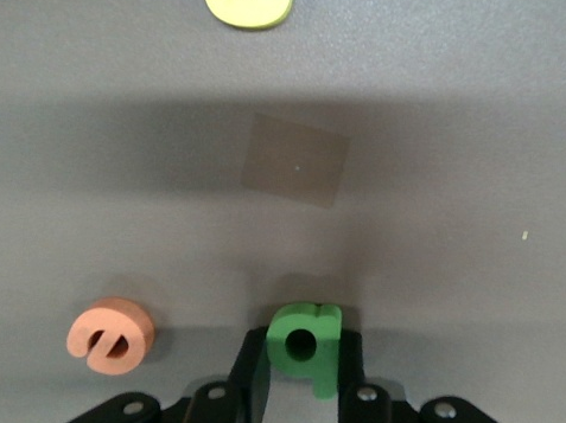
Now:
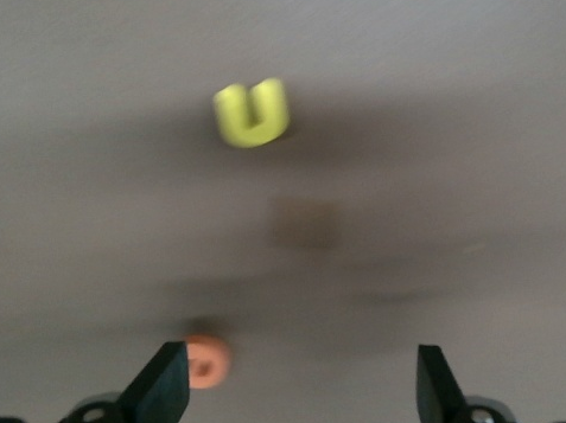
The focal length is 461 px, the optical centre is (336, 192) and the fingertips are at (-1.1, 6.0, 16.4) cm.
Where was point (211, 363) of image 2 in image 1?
[123, 340]
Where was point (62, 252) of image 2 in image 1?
out of view
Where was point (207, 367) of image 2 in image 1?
[116, 346]
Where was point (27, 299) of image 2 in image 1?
out of view
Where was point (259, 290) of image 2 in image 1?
[212, 248]
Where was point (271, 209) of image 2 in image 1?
[254, 129]
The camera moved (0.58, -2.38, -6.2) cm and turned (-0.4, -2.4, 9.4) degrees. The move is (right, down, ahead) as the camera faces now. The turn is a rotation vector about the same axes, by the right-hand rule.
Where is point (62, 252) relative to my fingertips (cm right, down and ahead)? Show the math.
Same point in image 1: out of view, so can't triangulate
Depth by eye ≈ 20.7 cm
Right of the camera ≈ -12.5 cm
Down from the camera ≈ 2.7 cm
From the fingertips = (right, down, depth) - fingertips = (-12.5, 2.7, 20.7) - (-1.1, 6.0, 16.4) = (-11.4, -3.3, 4.3) cm
Between the fingers? no
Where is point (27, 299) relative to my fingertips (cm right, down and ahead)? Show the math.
Same point in image 1: out of view, so can't triangulate
Depth by eye ≈ 21.4 cm
Right of the camera ≈ -14.5 cm
Down from the camera ≈ 5.0 cm
From the fingertips = (right, down, depth) - fingertips = (-14.5, 5.0, 21.4) - (-1.1, 6.0, 16.4) = (-13.4, -1.0, 5.0) cm
Between the fingers? no
